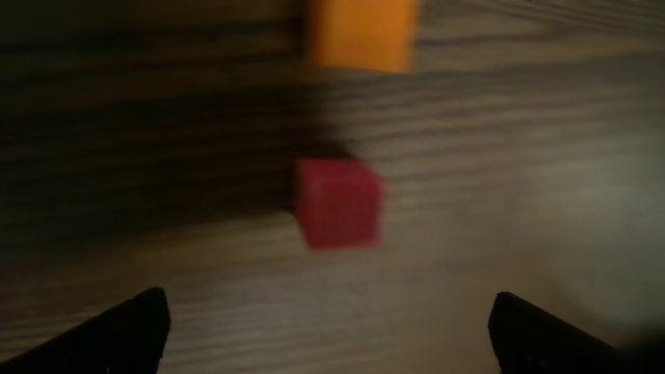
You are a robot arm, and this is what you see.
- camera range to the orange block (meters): 0.094
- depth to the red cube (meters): 0.107
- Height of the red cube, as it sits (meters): 0.029
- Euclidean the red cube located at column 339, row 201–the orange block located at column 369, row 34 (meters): 0.050
